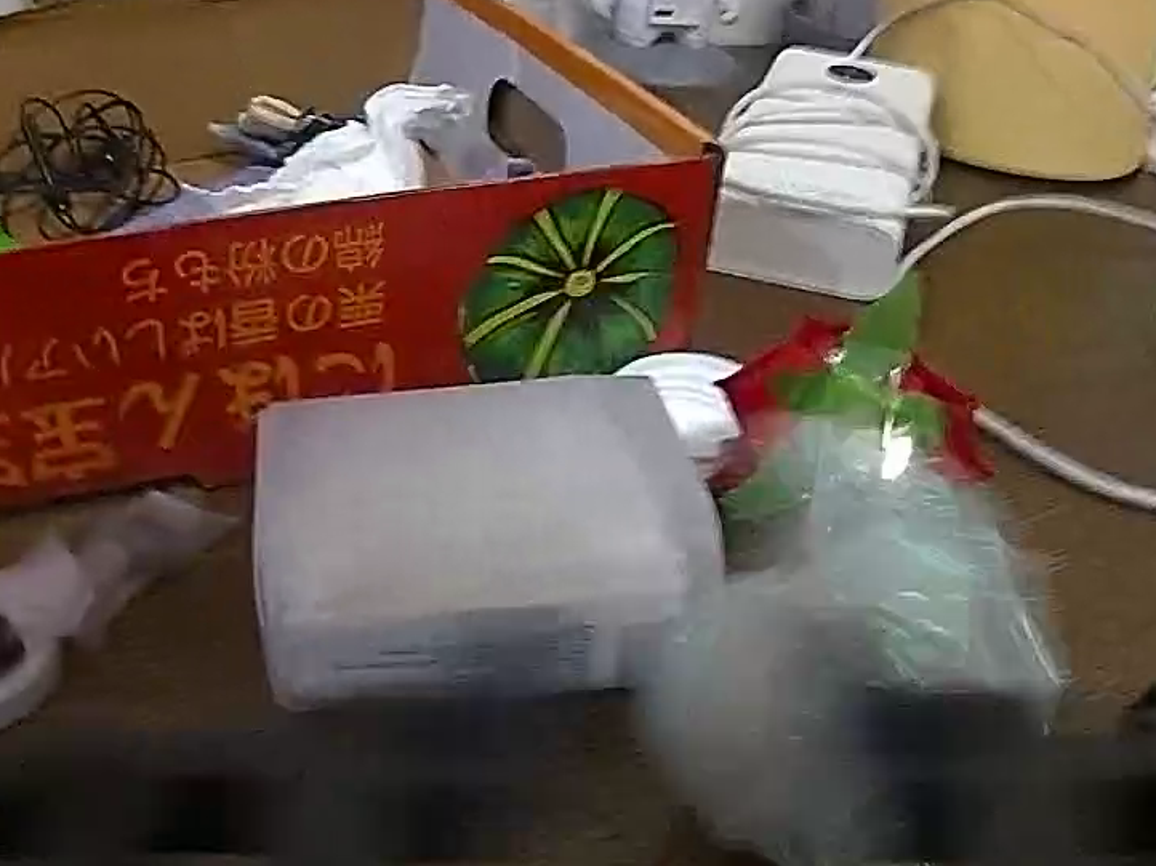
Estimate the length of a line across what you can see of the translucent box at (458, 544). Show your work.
Real size ≈ 8.5 cm
Edge pixels: (253, 570), (715, 512)
Apparent size = √((715 − 253)² + (570 − 512)²) = 466 px
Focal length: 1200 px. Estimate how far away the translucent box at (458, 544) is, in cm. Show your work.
Distance = focal length × real size ÷ apparent size = 1200 × 8.5 ÷ 466 = 21.9 cm
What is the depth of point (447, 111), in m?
0.367
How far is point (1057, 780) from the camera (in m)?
0.083
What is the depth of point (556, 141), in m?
0.369
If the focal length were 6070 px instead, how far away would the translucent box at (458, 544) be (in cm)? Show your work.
Distance = focal length × real size ÷ apparent size = 6070 × 8.5 ÷ 466 = 110.7 cm
